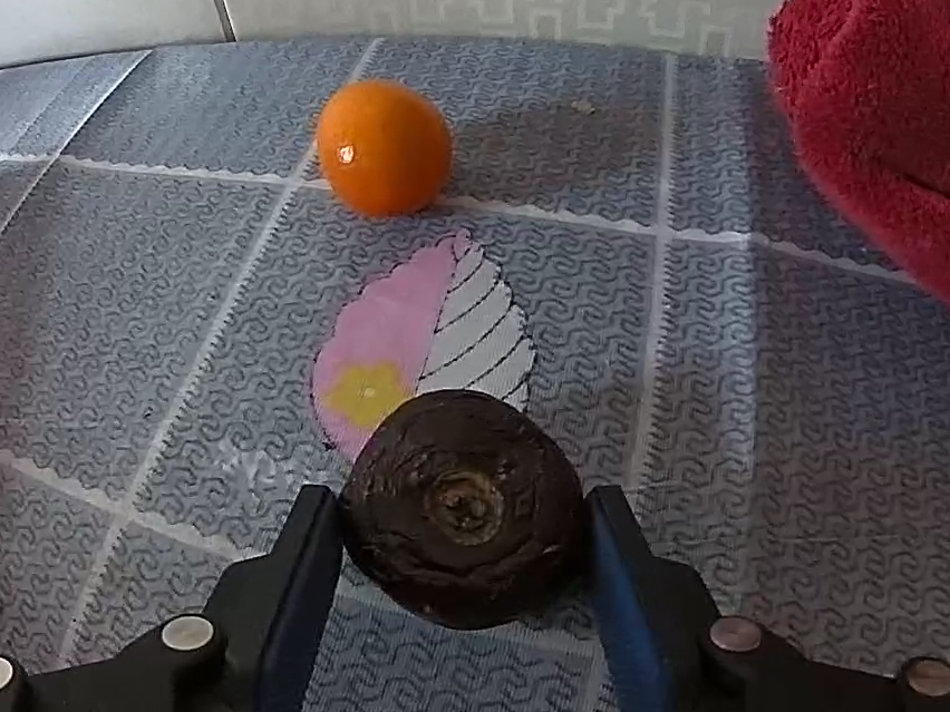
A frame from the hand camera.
quick one: does the red towel seen at (948, 113) move right or left to get to the orange seen at (384, 137)?
Answer: left
Does the orange seen at (384, 137) lie closer to the camera than the red towel seen at (948, 113), or farther from it?
Answer: farther
If the robot picked up the red towel seen at (948, 113), would it need to carry it left or right to reach the dark round fruit seen at (464, 505)?
Answer: left
To land on the red towel seen at (948, 113), should the dark round fruit seen at (464, 505) move up or down on screen?
Answer: up
The orange seen at (384, 137) wider than 2.5 inches?
Answer: no
